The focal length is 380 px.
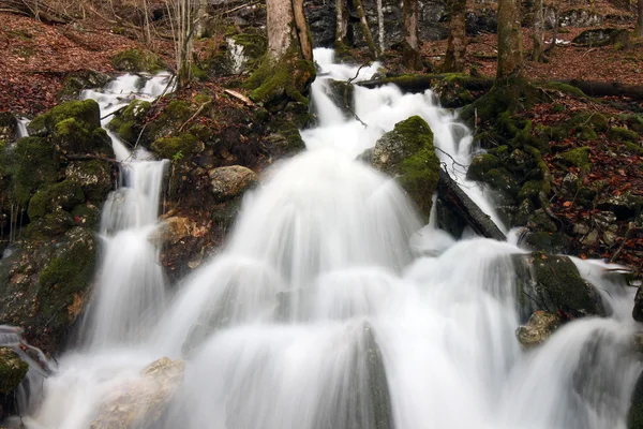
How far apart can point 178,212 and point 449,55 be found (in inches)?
403

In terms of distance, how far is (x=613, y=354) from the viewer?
143 inches

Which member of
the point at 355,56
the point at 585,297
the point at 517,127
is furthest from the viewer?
the point at 355,56

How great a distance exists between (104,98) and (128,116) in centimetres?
262

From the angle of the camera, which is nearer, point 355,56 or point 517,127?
point 517,127

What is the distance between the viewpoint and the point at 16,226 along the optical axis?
205 inches

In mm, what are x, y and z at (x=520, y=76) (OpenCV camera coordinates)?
(4264, -2953, 8234)

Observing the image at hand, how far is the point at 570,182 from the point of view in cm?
598

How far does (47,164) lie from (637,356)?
24.5ft

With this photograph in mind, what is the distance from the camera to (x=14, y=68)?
30.2 ft

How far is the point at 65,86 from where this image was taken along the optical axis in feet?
29.6

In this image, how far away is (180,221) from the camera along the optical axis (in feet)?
18.9

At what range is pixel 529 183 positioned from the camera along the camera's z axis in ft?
20.6

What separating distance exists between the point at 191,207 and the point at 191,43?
15.1ft

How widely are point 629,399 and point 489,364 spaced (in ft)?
4.02

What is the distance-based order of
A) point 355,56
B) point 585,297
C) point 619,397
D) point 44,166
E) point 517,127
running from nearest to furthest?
point 619,397 → point 585,297 → point 44,166 → point 517,127 → point 355,56

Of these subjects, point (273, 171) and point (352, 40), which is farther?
point (352, 40)

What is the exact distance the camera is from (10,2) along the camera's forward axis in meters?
13.4

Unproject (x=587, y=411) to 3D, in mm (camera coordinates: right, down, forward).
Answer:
(2479, 1831, 3574)

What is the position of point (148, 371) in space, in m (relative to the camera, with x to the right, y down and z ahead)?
(-1.78, 1.61, 3.95)

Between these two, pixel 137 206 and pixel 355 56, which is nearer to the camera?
pixel 137 206

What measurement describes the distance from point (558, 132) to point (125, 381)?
308 inches

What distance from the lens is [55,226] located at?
5133 millimetres
